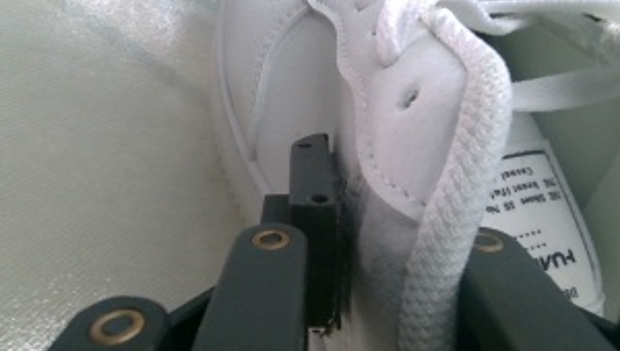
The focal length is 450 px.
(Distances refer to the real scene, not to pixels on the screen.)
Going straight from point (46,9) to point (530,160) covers 0.185 meters.
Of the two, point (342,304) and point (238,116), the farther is point (238,116).
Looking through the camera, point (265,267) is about 0.069 meters away.
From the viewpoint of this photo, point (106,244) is 0.138 meters away.
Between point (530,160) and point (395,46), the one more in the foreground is point (395,46).
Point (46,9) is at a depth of 0.179 meters.
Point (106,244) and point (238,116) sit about 0.057 meters from each other.
